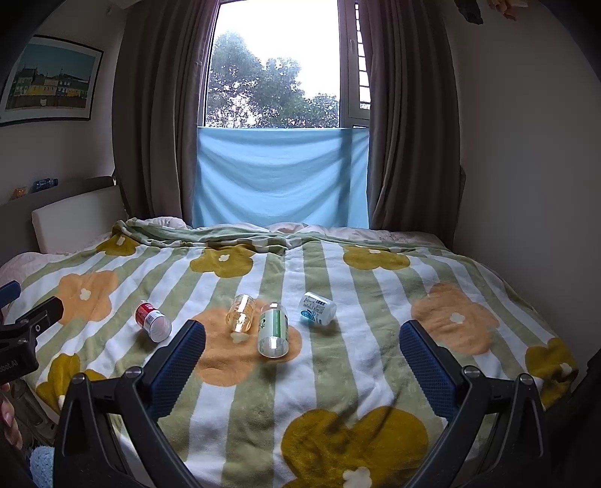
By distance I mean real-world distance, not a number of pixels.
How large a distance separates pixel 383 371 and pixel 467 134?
1.307 meters

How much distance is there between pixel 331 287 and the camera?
0.672m

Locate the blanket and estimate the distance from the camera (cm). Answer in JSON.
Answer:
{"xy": [338, 375], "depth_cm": 38.3}

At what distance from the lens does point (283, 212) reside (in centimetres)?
137.5

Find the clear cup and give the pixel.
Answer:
(242, 314)

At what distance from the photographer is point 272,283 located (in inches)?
27.94

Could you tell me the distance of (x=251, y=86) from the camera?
1.126 meters

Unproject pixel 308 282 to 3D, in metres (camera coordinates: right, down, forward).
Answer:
(0.024, 0.079, 0.696)

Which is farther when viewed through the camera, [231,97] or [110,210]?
[231,97]

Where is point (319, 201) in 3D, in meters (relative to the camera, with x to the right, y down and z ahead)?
(0.116, -0.332, 1.368)

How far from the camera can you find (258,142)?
4.018 feet

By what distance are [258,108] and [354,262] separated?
1108 mm

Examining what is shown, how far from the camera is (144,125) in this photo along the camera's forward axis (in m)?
0.942

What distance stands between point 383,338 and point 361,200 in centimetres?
106.5

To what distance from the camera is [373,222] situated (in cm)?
125.2

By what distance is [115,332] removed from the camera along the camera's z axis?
0.424m

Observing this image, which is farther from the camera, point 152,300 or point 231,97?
point 231,97

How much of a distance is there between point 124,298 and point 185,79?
1.166 meters

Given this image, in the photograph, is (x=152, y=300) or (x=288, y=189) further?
(x=288, y=189)
